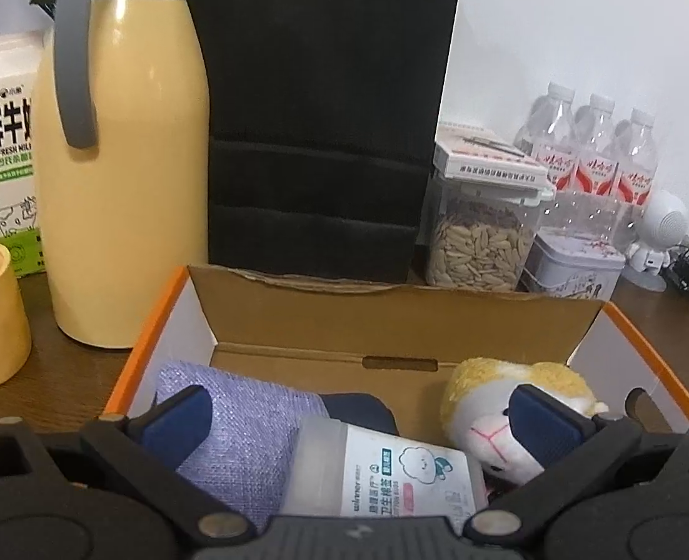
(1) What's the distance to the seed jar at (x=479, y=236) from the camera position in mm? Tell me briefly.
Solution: 433 millimetres from the camera.
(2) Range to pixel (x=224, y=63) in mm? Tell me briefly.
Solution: Close to 371 millimetres.
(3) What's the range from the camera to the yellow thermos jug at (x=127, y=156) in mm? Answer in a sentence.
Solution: It's roughly 261 millimetres from the lens.
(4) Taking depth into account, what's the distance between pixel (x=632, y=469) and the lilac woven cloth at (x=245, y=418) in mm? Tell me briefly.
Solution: About 170 millimetres, straight-line.
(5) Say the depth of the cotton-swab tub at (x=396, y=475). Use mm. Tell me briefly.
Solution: Somewhere near 175 millimetres.
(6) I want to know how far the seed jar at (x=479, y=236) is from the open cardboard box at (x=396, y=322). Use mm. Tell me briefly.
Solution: Somewhere around 152 millimetres.
